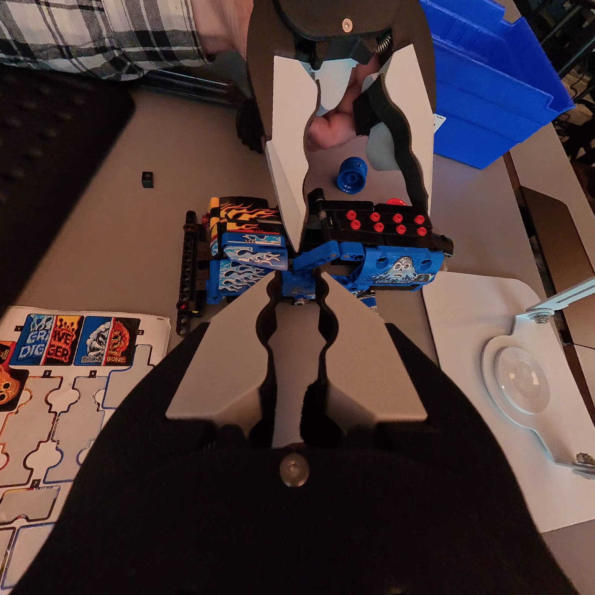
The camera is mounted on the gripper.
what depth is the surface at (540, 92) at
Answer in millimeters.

272mm

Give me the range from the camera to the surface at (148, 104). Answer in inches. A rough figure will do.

10in

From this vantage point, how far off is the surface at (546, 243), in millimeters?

353mm

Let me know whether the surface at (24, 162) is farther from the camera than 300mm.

no

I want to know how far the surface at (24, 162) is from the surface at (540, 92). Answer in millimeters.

483mm

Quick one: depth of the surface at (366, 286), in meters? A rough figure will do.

0.16m

